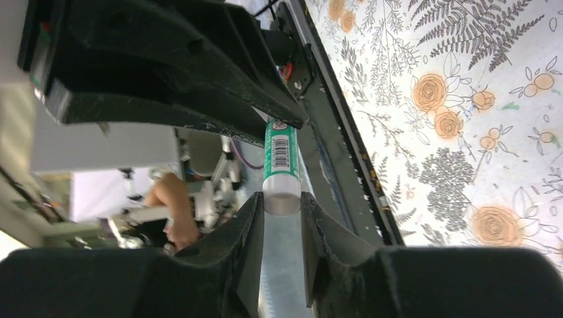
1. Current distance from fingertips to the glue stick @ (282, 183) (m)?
0.016 meters.
